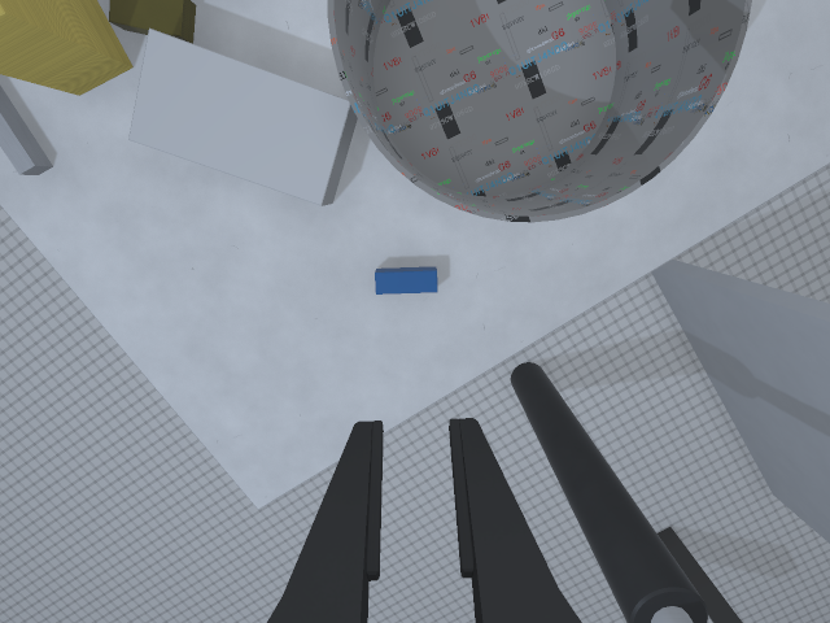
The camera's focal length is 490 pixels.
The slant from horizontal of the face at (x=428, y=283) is 0°.
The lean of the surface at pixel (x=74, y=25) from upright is 0°.
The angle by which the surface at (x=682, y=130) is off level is 89°.
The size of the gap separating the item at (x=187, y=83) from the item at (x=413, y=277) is 7.4 centimetres.
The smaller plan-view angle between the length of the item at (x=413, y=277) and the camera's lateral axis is 2°.
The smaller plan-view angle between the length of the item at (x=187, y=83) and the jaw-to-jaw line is 20°.
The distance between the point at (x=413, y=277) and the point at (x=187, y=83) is 24.3 centimetres.
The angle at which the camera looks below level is 76°.
